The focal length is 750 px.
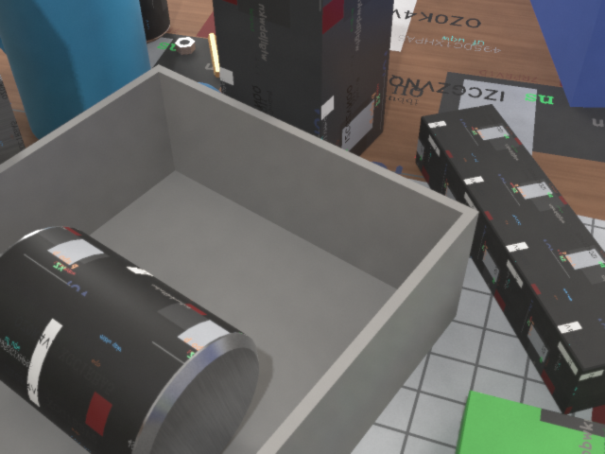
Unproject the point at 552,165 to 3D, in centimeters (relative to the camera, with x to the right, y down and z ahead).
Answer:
(15.7, -3.8, 47.4)

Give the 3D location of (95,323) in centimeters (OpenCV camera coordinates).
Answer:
(-8.0, 3.7, 29.3)

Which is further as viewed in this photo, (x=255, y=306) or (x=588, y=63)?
(x=588, y=63)

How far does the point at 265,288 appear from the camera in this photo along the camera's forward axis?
1.313 ft

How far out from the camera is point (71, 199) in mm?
405

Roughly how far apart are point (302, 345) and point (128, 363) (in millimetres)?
114

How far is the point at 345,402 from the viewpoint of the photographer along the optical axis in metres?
0.296

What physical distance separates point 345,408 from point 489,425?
0.212 feet

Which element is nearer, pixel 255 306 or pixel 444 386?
pixel 444 386

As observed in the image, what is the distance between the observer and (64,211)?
1.328ft

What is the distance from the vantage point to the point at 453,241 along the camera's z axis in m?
0.324

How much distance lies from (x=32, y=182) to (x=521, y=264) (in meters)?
0.245

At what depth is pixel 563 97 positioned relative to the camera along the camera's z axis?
52.5 cm

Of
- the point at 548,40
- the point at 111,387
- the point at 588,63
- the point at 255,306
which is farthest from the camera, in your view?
the point at 548,40

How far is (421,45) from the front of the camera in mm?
574

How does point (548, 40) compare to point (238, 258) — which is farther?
point (548, 40)

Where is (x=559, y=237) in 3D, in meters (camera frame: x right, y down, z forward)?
(0.129, 0.005, 0.377)

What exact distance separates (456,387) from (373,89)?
0.190 metres

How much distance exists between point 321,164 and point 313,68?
5.4cm

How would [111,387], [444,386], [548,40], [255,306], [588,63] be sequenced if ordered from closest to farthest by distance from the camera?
[111,387] < [444,386] < [255,306] < [588,63] < [548,40]

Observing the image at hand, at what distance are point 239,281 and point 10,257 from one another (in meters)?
0.125

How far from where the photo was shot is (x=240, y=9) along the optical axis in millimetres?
398

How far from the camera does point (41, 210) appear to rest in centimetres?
39.0
